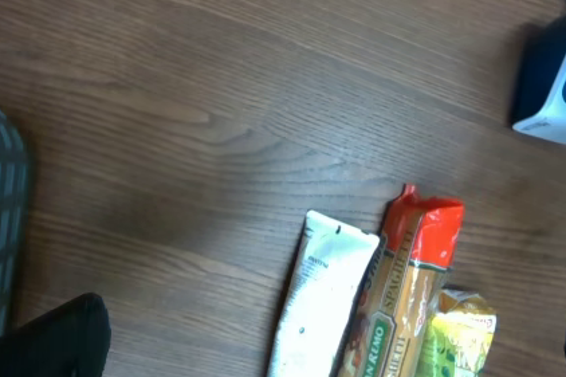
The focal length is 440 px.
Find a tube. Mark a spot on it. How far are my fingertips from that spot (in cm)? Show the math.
Where the fingertips would meet: at (326, 319), depth ≈ 9.5 cm
Tube: at (335, 246), depth ≈ 38.0 cm
Forward = object depth − fingertip depth = 38.0 − 9.5 = 28.5 cm
Right of the fingertips ≈ 0.5 cm
Down from the fingertips ≈ 3.7 cm
Total distance = √(forward² + right² + down²) = √(28.5² + 0.5² + 3.7²) = 28.7 cm
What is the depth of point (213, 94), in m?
0.391
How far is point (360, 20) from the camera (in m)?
0.423
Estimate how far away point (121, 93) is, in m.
0.374
